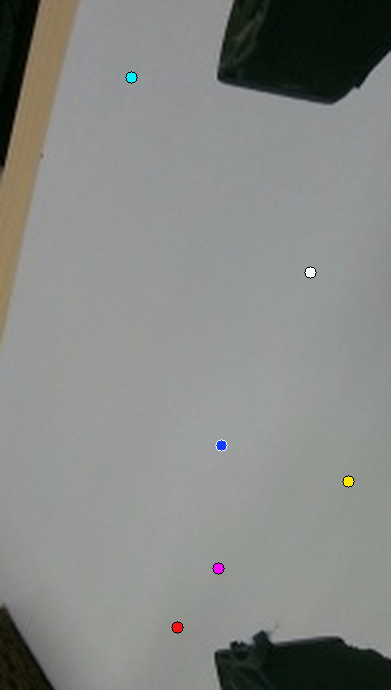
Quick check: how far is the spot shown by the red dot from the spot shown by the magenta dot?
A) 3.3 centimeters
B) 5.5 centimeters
B)
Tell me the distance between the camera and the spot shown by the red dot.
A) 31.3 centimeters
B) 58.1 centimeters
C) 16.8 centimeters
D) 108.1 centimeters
A)
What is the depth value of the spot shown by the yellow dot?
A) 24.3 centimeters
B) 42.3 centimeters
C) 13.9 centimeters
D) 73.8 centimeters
A)
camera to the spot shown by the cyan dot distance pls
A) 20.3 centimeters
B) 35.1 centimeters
B)
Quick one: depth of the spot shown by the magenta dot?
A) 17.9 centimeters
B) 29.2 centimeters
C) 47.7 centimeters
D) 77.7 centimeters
B)
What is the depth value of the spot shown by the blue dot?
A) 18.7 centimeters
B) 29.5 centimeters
B)
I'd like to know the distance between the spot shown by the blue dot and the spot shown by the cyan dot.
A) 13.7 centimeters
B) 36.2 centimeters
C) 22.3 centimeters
C)
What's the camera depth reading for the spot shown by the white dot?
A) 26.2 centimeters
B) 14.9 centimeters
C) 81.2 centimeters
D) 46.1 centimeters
A)
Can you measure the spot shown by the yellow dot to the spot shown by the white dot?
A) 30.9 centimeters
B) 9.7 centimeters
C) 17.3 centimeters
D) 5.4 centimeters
B)
